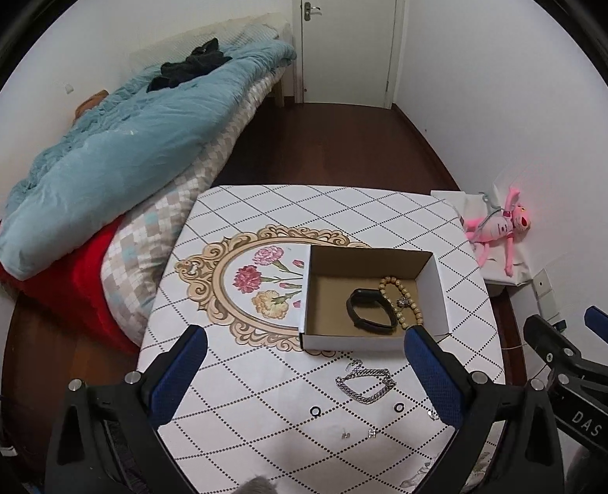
1. At what distance from the camera does pixel (415, 99) appear?
(A) 27.2 in (B) 57.8 in (C) 12.8 in
(B)
2. Farther one, pixel (340, 321) or pixel (224, 66)?
(A) pixel (224, 66) (B) pixel (340, 321)
(A)
3. For this image, is pixel (193, 231) less than 20 in away from the camera?
(A) No (B) Yes
(B)
4. I'd like the distance from the camera to pixel (430, 267).
(A) 11.8 in (B) 5.7 in (C) 8.2 in (D) 16.8 in
(A)
5. What's the distance to pixel (153, 143) from the camera position?
(A) 15.7 in (B) 30.8 in
(A)
6. what depth is pixel (145, 82) at
(A) 161.6 in (B) 85.0 in (C) 307.4 in (D) 44.7 in
(D)
